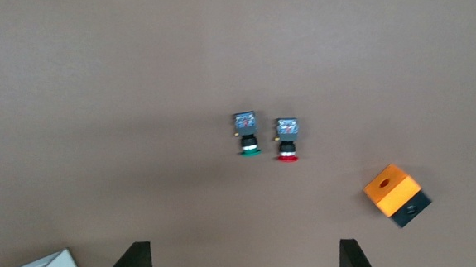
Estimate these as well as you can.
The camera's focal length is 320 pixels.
the orange box seen at (388, 188) side relative to gripper (left/right): right
fingertips to the orange box seen at (388, 188) along approach axis (cm): 37.2
measured fingertip distance to the red button seen at (287, 147) (cm): 40.8
